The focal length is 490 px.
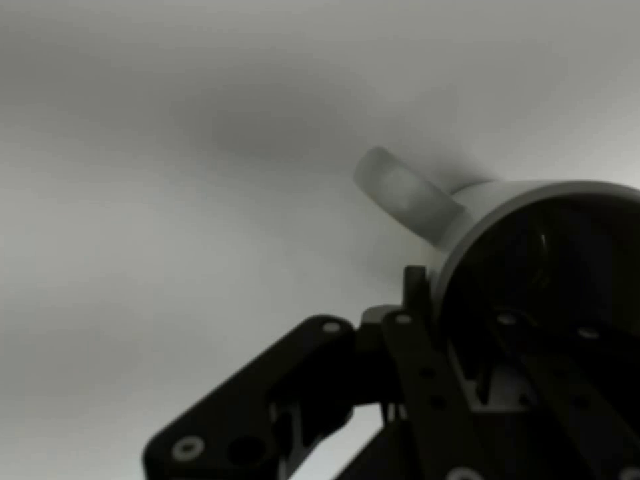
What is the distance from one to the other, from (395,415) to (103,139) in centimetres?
24.1

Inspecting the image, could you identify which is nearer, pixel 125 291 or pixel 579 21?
pixel 579 21

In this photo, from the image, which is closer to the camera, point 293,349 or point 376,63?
point 293,349

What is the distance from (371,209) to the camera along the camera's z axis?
26.9 cm

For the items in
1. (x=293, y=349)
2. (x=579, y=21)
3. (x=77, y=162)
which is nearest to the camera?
(x=293, y=349)

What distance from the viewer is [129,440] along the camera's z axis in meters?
0.320

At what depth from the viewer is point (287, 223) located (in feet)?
0.913

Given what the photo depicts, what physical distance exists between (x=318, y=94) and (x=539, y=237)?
13.6 centimetres

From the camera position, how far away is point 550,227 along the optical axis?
0.228 meters

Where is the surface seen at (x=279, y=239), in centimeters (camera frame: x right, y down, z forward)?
(-2.3, 0.0, 28.1)

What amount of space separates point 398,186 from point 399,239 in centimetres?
10.1

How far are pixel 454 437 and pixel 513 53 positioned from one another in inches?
8.75

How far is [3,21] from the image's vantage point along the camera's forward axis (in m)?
0.282

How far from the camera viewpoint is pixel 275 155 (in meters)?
0.272

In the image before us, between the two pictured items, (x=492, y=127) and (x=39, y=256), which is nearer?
(x=492, y=127)

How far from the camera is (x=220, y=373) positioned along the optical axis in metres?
0.302

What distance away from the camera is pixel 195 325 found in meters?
0.299

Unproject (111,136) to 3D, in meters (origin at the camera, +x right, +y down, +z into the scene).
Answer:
(-0.118, -0.059, 0.285)

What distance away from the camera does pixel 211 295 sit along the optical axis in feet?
0.963

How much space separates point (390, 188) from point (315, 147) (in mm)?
103

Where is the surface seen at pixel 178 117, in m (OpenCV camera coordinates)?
(-0.078, -0.068, 0.277)

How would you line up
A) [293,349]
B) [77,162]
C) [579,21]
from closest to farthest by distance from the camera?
[293,349]
[579,21]
[77,162]

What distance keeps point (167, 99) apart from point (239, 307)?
0.124 meters
